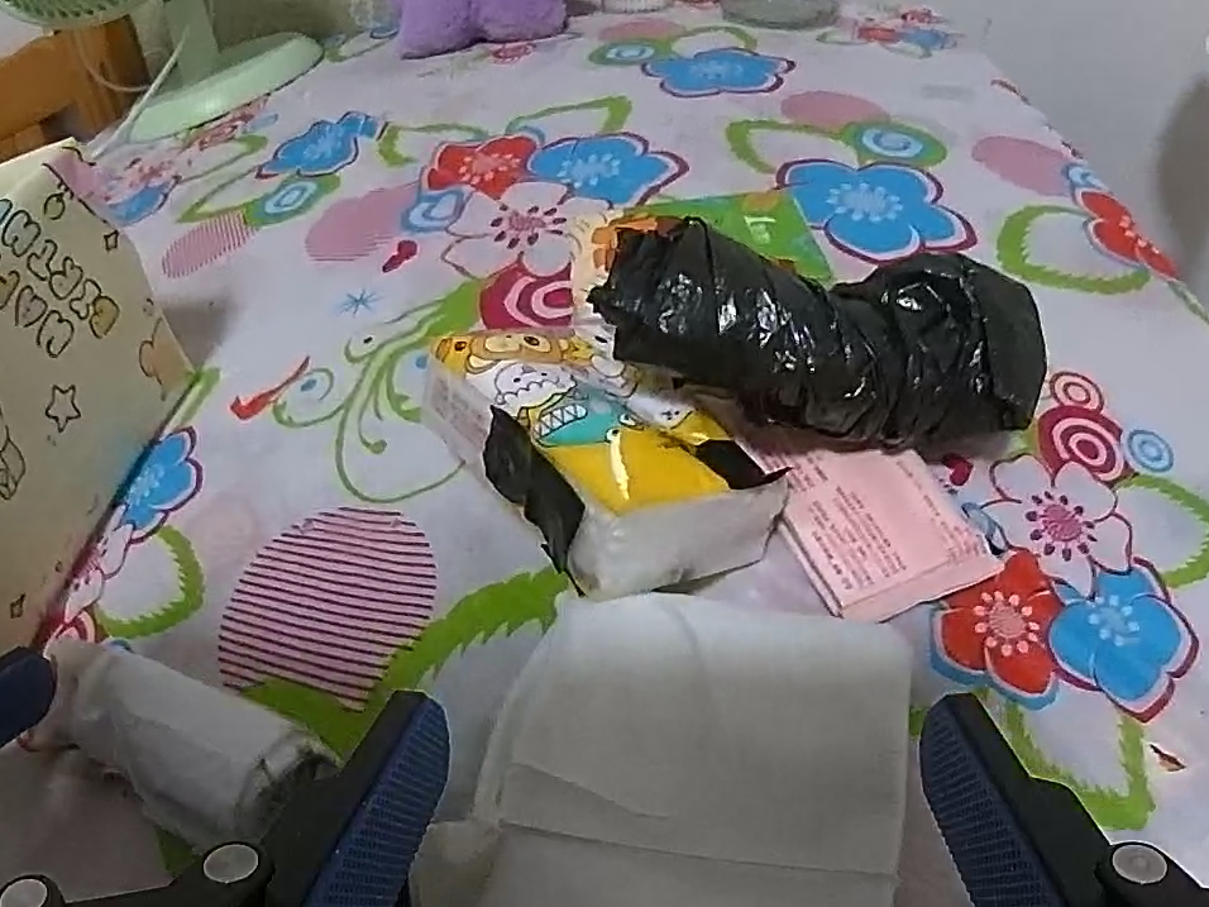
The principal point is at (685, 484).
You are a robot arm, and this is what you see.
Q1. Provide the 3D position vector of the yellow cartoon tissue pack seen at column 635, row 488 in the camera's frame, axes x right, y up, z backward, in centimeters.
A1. [-0.8, 0.2, -14.0]

